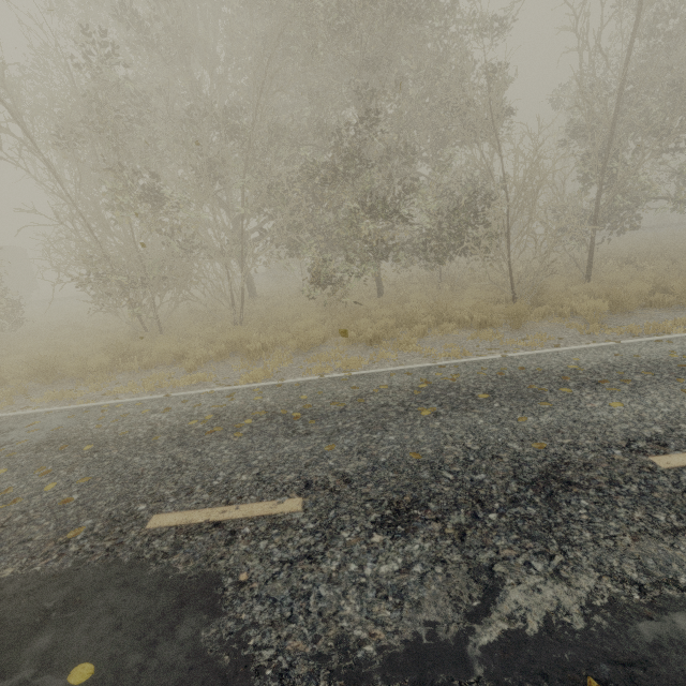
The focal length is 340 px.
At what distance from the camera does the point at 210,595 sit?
2.57 m

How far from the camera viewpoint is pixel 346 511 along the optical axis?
3.20 meters

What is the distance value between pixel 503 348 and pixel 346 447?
5.09m

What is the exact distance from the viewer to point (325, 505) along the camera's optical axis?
331 centimetres

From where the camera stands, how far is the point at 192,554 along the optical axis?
2938mm

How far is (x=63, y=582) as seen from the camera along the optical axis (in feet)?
9.25

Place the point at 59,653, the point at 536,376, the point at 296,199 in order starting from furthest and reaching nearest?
the point at 296,199 → the point at 536,376 → the point at 59,653

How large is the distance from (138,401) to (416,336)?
6.69m

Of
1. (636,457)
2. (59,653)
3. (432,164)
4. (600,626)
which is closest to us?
(600,626)

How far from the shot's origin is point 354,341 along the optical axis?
940cm

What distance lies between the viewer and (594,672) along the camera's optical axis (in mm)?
1899

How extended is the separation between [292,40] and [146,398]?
12.4 m

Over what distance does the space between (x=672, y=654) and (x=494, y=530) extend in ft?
3.62

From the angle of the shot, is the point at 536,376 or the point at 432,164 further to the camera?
the point at 432,164

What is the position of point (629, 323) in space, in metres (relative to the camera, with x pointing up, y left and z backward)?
(0.49, -7.03, -8.41)

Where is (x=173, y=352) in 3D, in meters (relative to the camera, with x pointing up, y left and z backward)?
(-0.25, 4.68, -9.45)

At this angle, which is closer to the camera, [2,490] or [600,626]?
[600,626]

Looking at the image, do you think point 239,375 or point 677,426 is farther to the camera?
point 239,375

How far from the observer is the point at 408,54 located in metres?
11.6

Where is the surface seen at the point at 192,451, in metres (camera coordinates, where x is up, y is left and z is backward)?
(-1.44, 1.99, -4.53)

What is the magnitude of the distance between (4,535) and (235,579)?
8.62 feet

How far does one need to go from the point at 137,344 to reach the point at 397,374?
26.3 ft

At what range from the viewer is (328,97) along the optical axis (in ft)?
41.9
